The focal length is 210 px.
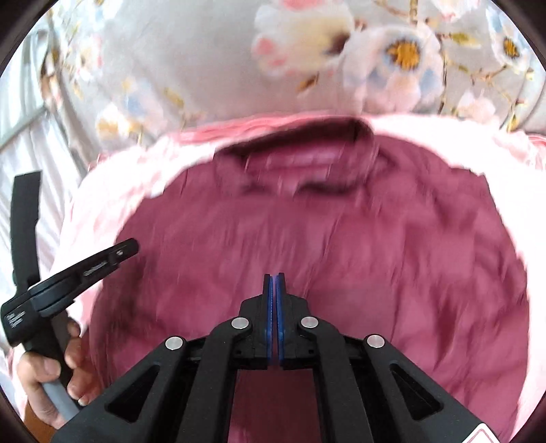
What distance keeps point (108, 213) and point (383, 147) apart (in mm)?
532

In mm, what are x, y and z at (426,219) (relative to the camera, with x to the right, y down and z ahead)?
(143, -7, 160)

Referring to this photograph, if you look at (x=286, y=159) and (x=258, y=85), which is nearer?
(x=286, y=159)

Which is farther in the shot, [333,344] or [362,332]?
[362,332]

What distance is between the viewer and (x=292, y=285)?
0.168 metres

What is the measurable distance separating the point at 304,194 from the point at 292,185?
2.2cm

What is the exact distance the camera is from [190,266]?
214 mm

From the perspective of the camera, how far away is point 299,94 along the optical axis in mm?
332

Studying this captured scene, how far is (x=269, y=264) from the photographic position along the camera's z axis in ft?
0.628

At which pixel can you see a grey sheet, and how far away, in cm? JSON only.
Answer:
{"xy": [205, 51], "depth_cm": 26.4}

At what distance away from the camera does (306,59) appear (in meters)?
0.263

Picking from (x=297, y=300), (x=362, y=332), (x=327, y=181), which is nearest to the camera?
(x=297, y=300)

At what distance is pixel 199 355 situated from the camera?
0.212 feet

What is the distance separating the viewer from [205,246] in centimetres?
23.0

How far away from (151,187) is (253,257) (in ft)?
1.102

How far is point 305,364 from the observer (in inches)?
2.57

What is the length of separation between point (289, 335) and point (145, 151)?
1.957 feet

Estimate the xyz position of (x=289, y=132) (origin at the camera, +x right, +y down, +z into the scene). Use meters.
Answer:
(0.022, -0.130, 0.269)
